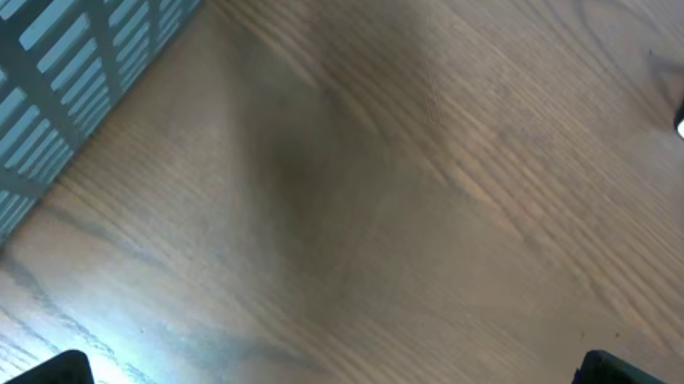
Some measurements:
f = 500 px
> Between point x=74, y=33 and point x=365, y=196, which is at greater depth?
A) point x=74, y=33 B) point x=365, y=196
B
> Of point x=531, y=195 and point x=232, y=87, which lies nearer to the camera?
A) point x=232, y=87 B) point x=531, y=195
A
> 10 in: is point x=479, y=344 farther than that from the camera?
A) Yes B) No
A
> Please report the distance between the lens and point x=453, y=279.
A) 6 in B) 17 in C) 10 in
B
> Depth to point x=644, y=327, please.
A) 18 in B) 2 in C) 4 in D) 8 in
A
